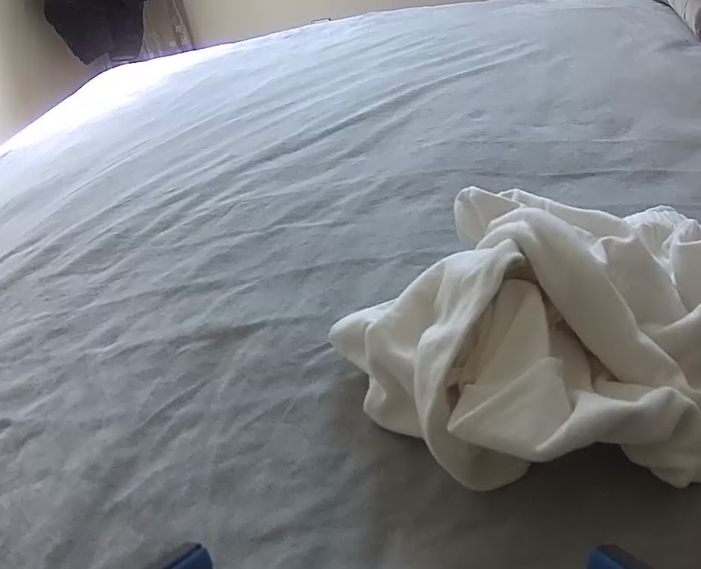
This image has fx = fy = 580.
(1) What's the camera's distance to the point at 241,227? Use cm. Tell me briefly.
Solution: The point at 241,227 sits 43.5 cm from the camera.
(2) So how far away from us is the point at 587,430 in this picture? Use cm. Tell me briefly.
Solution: Relative to the camera, the point at 587,430 sits at a depth of 16.5 cm.
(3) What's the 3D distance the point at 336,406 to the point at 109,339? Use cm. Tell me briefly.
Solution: From the point at 336,406 to the point at 109,339 it is 18.0 cm.
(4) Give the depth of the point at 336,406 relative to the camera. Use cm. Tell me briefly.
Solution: In camera coordinates, the point at 336,406 has a depth of 25.3 cm.
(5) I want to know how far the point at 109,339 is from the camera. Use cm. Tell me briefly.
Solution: The point at 109,339 lies at roughly 35.2 cm from the camera.
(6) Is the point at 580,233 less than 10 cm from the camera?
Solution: No.
